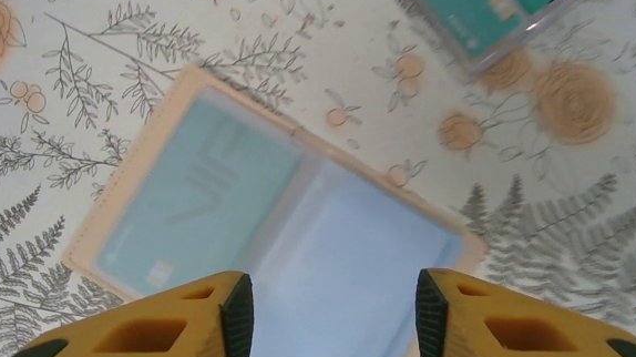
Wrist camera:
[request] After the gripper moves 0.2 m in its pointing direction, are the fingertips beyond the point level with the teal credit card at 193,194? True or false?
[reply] true
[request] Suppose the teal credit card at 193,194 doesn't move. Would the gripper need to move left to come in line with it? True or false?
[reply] true
